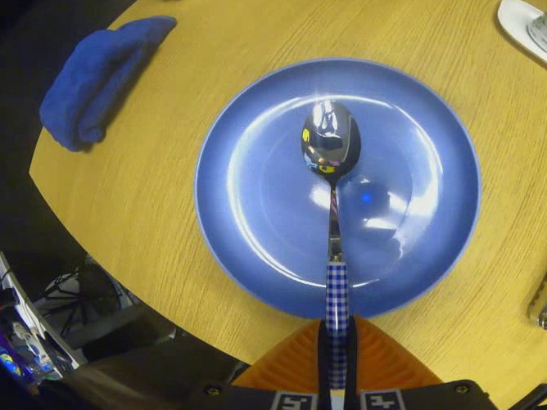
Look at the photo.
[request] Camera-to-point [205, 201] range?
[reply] 20.1 centimeters
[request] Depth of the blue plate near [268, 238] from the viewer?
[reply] 21.0 centimeters
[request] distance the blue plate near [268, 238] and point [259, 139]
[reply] 8.9 centimeters
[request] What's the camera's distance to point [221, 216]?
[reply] 21.0 centimeters
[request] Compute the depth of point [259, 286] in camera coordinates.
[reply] 19.3 centimeters
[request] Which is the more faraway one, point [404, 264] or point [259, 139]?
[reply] point [259, 139]
